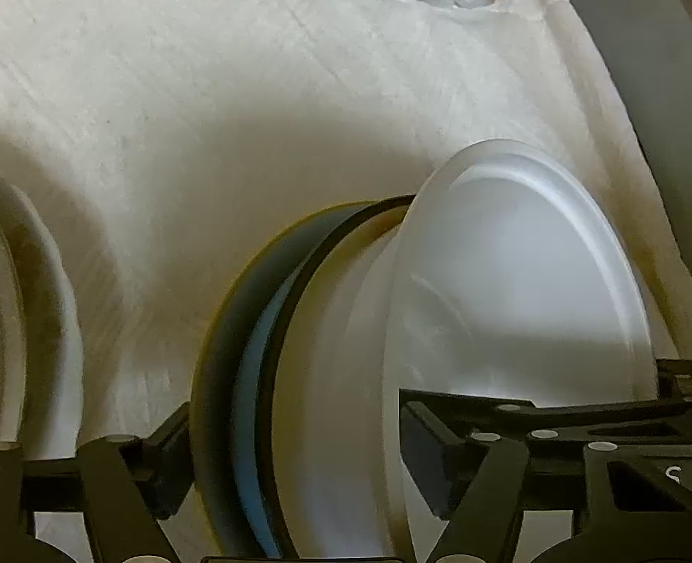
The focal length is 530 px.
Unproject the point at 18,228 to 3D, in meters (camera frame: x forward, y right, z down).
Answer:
(0.159, -0.112, -0.018)

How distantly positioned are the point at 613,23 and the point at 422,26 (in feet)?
0.509

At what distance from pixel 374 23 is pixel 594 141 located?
177 mm

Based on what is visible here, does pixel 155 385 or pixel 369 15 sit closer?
pixel 155 385

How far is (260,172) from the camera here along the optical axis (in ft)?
0.820

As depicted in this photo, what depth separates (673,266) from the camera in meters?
0.304

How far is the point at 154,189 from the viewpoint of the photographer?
0.226m

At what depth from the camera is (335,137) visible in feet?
0.896

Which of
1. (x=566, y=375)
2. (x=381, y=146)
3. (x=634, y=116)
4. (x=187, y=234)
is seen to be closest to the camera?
(x=566, y=375)

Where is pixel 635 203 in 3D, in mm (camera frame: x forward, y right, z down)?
(322, 196, -52)

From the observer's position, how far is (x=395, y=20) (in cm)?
31.7

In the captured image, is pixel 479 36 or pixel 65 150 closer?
pixel 65 150

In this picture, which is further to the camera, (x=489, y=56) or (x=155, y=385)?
(x=489, y=56)

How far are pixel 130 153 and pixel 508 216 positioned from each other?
6.56 inches

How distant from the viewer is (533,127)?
334 mm

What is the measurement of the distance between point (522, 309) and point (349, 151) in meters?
0.135

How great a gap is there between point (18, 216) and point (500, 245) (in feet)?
0.542

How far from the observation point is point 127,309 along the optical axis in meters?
0.207

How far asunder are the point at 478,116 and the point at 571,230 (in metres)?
0.184

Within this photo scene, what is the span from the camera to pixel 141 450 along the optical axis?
95mm

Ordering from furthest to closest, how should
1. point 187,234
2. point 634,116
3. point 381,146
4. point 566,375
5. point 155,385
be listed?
point 634,116 → point 381,146 → point 187,234 → point 155,385 → point 566,375

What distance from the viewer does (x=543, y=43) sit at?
0.367 meters

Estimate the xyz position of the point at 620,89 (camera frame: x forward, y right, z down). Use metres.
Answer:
(0.341, 0.205, -0.140)
